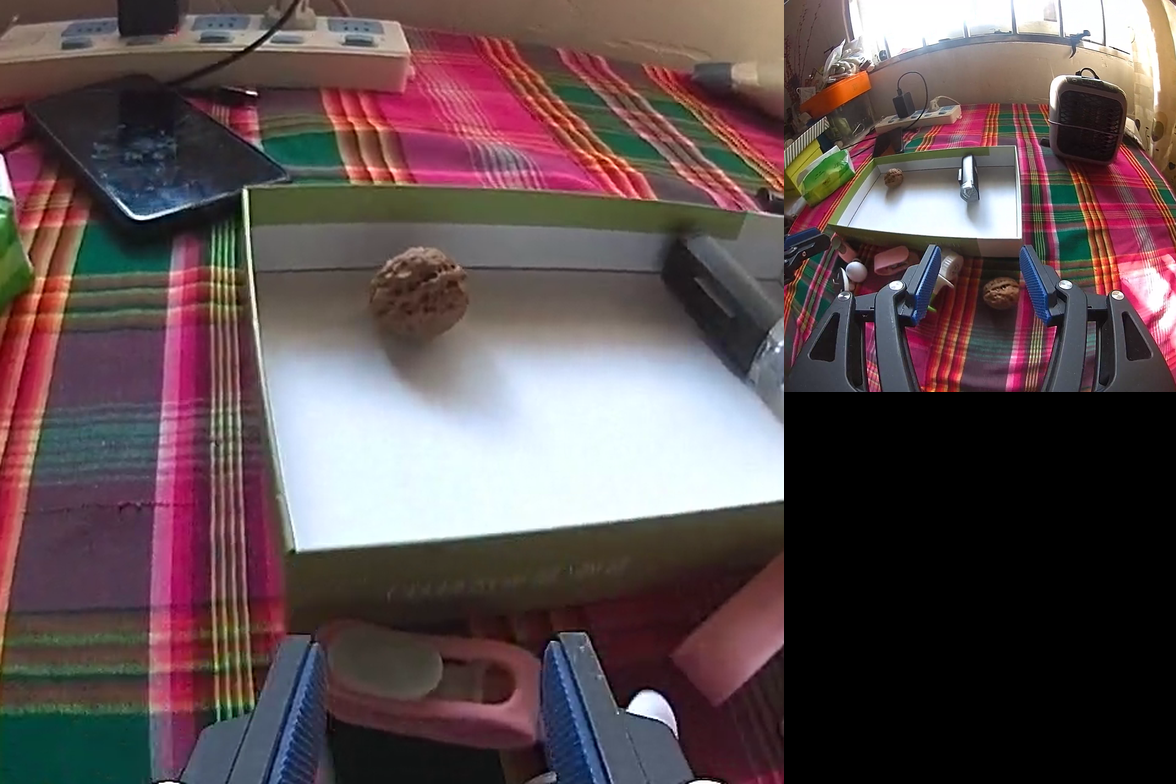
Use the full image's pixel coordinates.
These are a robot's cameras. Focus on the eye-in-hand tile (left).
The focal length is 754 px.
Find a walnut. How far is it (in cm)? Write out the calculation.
Pixel: (419, 293)
Edges: (382, 331), (454, 259)
Apparent size = √((454 - 382)² + (331 - 259)²) = 102 px
Real size ≈ 3.2 cm
Depth = focal length × real size / apparent size = 754 × 3.2 / 102 = 23.7 cm
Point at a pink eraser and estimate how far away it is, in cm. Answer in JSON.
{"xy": [752, 644], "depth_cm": 16.3}
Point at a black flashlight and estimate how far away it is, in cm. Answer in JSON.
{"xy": [734, 323], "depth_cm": 25.6}
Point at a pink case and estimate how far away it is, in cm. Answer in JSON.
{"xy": [434, 686], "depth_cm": 14.5}
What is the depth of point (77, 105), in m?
0.319
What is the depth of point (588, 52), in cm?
56.1
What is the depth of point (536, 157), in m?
0.359
